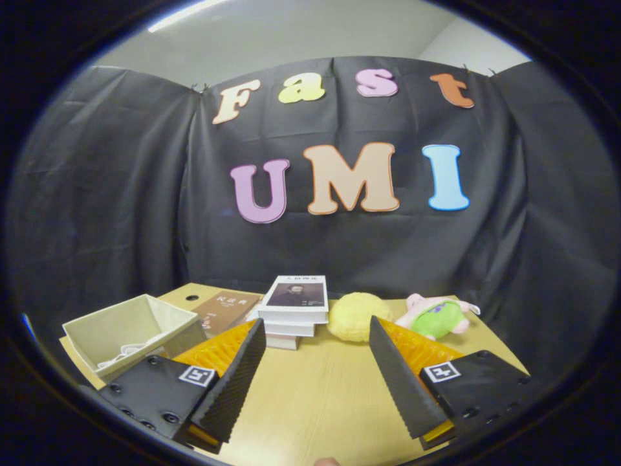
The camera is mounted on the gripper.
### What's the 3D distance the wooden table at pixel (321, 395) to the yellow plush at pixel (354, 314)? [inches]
9.2 inches.

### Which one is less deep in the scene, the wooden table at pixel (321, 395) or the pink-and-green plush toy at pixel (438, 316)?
The wooden table.

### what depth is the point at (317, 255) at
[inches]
36.2 inches.

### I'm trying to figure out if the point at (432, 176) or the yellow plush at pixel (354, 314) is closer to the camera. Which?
The yellow plush at pixel (354, 314).

